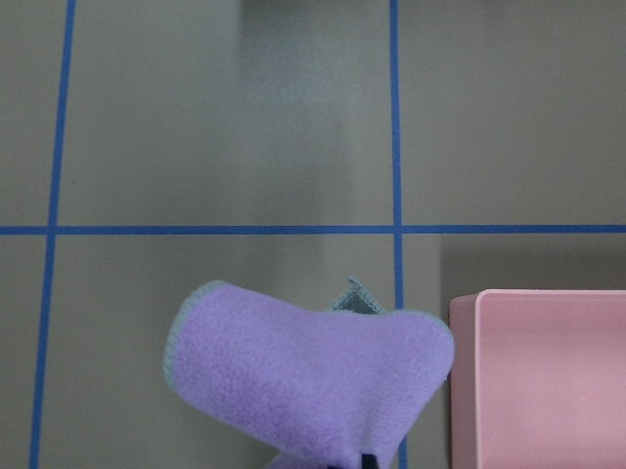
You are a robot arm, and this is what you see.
### If I'm looking through this camera, how far away is pixel 45,67, in inches? Tell me briefly.
In camera coordinates, pixel 45,67 has a depth of 21.4 in.

### How far from the camera would you say pixel 594,349 is, in inches? Tell me briefly.
Measured from the camera, pixel 594,349 is 20.6 in away.

### Tell me the distance from the camera to pixel 502,116. Give it in inches. Tell me briefly.
The photo places pixel 502,116 at a depth of 22.0 in.

### Is the separation between pixel 151,287 and the camera under 8 in? (Y/N)
N

### What's the depth to pixel 20,42, in inches? Tell me briefly.
The scene depth at pixel 20,42 is 21.5 in.

